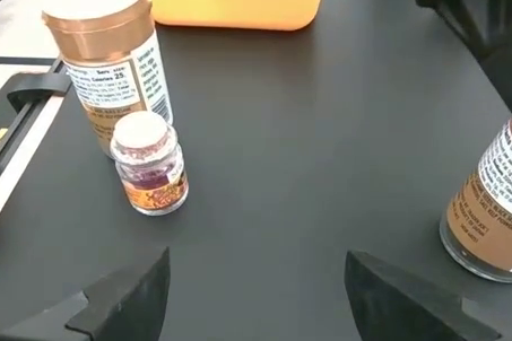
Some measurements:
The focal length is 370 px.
[request] Would moving the gripper 20 centimeters in its pointing direction leave it still before the tan-lidded jar near (x=101, y=25)?
[reply] no
[request] Would you need to slide right to line up with the tan-lidded jar near (x=101, y=25)?
[reply] no
[request] Vertical misalignment, gripper frame, to the tan-lidded jar near (x=101, y=25): how much and which way?
[reply] up: 7.3 centimeters
